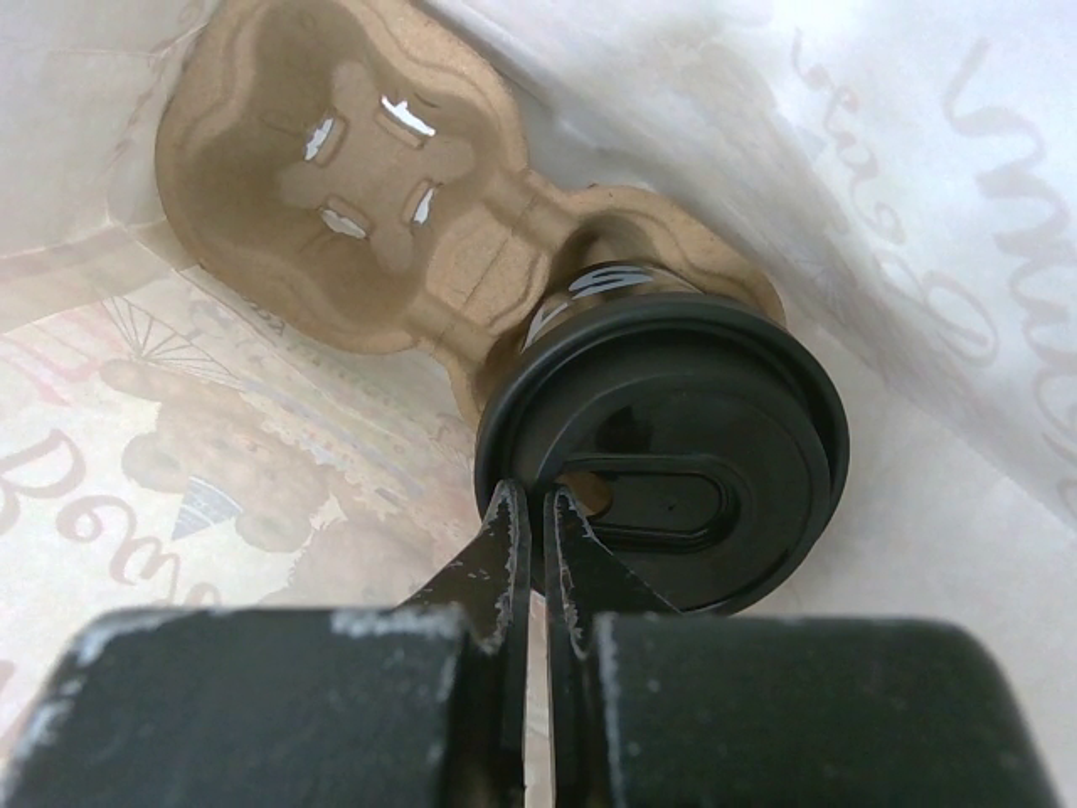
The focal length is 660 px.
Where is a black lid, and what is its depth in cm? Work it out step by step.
Position in the image: (694, 425)
Edges: (521, 362), (828, 516)
Size in pixels = √((828 − 521)² + (516 − 362)²) = 343 px
True size ≈ 7.6 cm
Distance = focal length × true size / size in pixels = 660 × 7.6 / 343 = 14.6 cm
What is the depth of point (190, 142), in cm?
19.8
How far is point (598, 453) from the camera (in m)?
0.137
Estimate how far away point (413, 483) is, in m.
0.208
